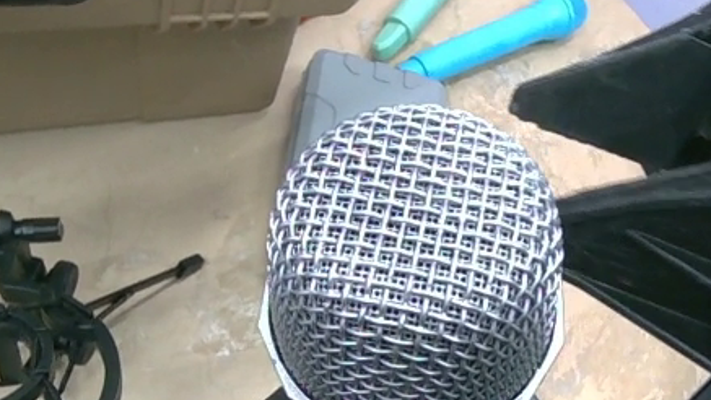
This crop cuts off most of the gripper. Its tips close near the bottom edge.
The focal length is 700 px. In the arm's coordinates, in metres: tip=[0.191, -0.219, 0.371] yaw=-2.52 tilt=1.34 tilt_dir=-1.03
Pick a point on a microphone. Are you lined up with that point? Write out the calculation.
Microphone: at (409, 321)
Where the gripper would land if lowered straight down: (414, 388)
Error right in the image ≈ -0.019 m
Error up in the image ≈ -0.012 m (measured parallel to the ground, though from here the point appears above the landing spot)
Image right, in the arm's axes = (cos(yaw), sin(yaw)) = (cos(-2.52), sin(-2.52)) = (-0.813, -0.582)
Image up, in the arm's axes = (-sin(yaw), cos(yaw)) = (0.582, -0.813)
Move = error right × image right + error up × image up = -0.019 × (-0.813, -0.582) + (-0.012) × (0.582, -0.813) = (0.008, 0.021) m
New position = tip + move = (0.191, -0.219) + (0.008, 0.021) = (0.199, -0.198) m
Distance to move = √(0.008² + 0.021²) = 0.022 m
Lined up (within 0.02 m)? 0.022 ≥ 0.02, so no
